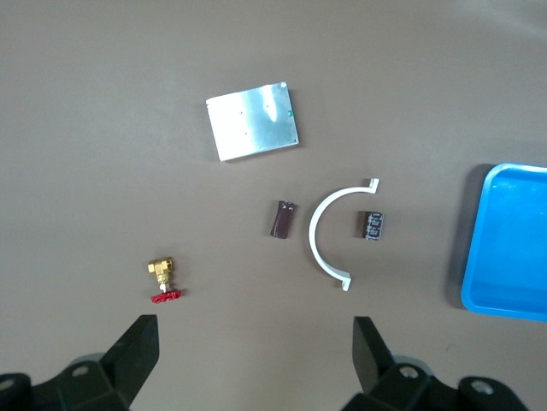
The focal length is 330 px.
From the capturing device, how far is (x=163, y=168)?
1.878 feet

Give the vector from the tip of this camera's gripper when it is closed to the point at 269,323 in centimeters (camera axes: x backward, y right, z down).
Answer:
(-44.4, -0.2, 14.7)

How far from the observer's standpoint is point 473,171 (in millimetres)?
573

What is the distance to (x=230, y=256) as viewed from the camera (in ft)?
1.95

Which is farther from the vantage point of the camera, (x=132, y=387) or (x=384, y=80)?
(x=384, y=80)

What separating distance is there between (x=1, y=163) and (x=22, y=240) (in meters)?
0.14

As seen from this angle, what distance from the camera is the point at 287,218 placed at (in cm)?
56.1

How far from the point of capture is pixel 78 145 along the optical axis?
56.7 centimetres

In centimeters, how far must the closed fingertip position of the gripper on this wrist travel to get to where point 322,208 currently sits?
41.4

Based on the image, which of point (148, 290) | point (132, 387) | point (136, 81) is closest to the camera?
point (132, 387)

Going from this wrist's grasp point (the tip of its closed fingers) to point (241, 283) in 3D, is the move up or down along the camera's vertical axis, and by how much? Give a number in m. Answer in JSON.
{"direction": "down", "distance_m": 0.072}

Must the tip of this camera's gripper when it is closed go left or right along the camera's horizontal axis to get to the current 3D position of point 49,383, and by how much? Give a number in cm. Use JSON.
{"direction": "left", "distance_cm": 6.3}

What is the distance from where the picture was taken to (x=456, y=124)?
56.3cm

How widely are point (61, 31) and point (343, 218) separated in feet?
1.86

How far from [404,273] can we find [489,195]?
20.0 cm

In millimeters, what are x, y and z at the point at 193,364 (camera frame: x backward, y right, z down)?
(-618, -155, 291)

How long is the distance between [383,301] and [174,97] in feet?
1.69

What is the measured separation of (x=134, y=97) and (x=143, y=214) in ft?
0.66

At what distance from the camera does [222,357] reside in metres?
0.62

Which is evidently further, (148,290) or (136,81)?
(148,290)

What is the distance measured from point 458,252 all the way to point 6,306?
828 mm

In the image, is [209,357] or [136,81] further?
[209,357]

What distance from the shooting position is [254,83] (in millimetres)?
554

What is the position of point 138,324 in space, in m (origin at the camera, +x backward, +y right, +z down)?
(-0.138, -0.058, 0.048)

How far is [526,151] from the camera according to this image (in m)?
0.57

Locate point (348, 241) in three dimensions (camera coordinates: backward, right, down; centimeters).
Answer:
(-58.9, 12.8, 5.6)

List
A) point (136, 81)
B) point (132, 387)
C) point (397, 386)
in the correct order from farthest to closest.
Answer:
point (136, 81) > point (132, 387) > point (397, 386)
